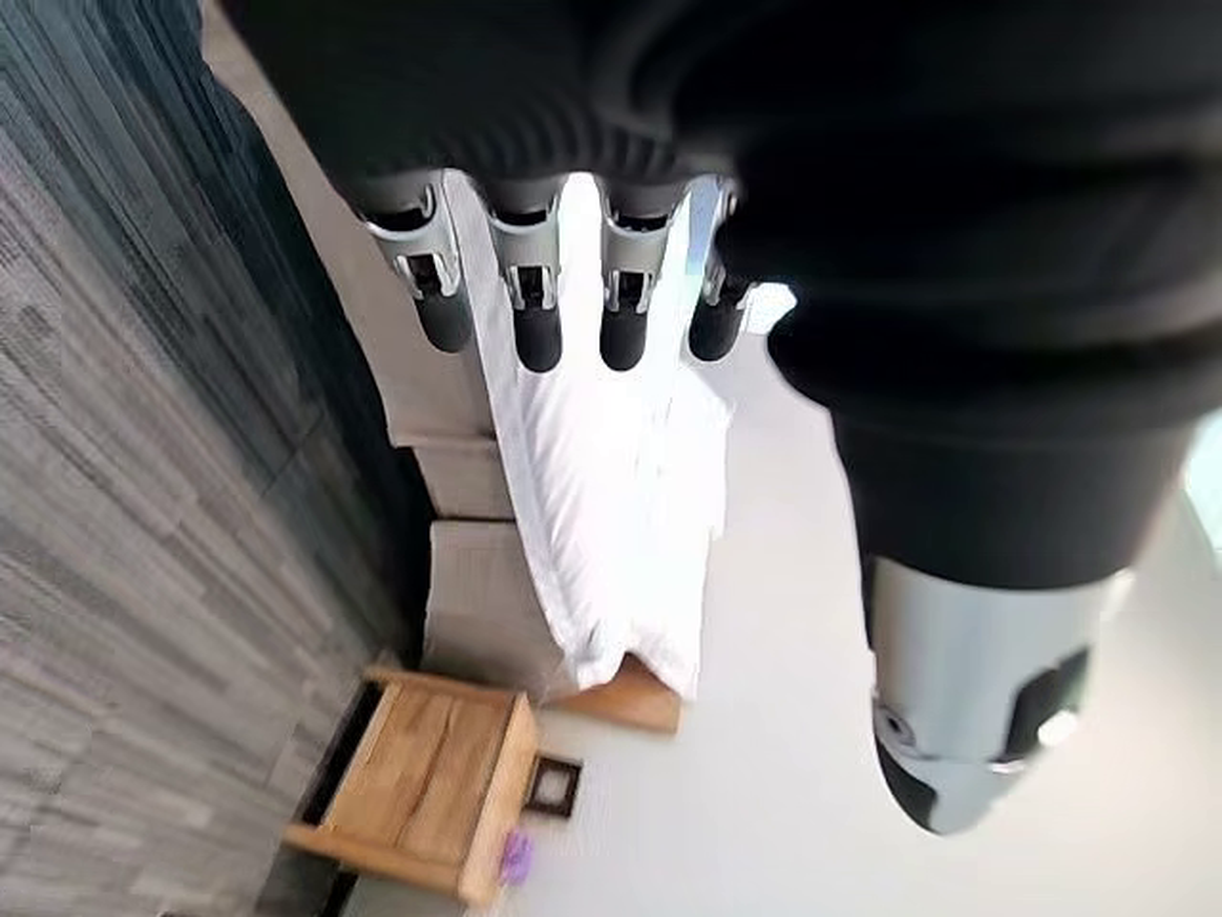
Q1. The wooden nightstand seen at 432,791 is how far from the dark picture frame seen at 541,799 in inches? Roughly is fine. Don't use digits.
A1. Eleven inches

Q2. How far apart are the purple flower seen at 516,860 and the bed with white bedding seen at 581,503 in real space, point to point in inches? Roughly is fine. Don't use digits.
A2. Thirty-two inches

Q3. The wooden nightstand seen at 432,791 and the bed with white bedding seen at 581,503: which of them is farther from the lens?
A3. The wooden nightstand

